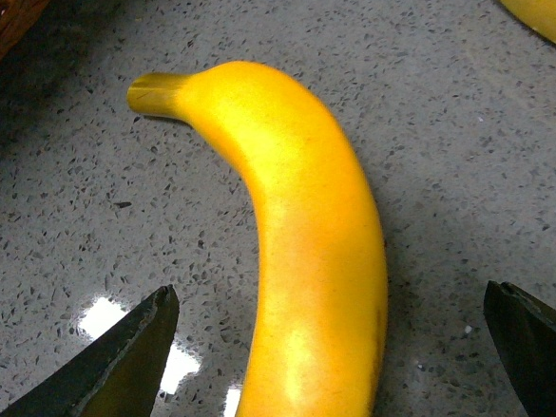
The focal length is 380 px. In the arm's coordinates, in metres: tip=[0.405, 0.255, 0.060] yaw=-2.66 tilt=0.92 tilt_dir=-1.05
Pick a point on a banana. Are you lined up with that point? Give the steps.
Banana: pixel (307, 243)
Going straight down, the gripper lands at: (318, 293)
Gap right in the picture ≈ -0.002 m
Gap up in the picture ≈ 0.013 m
Picture right, in the arm's axes = (cos(yaw), sin(yaw)) = (cos(-2.66), sin(-2.66)) = (-0.886, -0.463)
Picture up, in the arm's axes = (-sin(yaw), cos(yaw)) = (0.463, -0.886)
Move = gap right × picture right + gap up × picture up = -0.002 × (-0.886, -0.463) + 0.013 × (0.463, -0.886) = (0.008, -0.011) m
Goal = tip + move = (0.405, 0.255) + (0.008, -0.011) = (0.413, 0.244) m
Distance to move = √(0.008² + (-0.011)²) = 0.014 m
Lined up (within 0.02 m)? 0.014 < 0.02, so yes
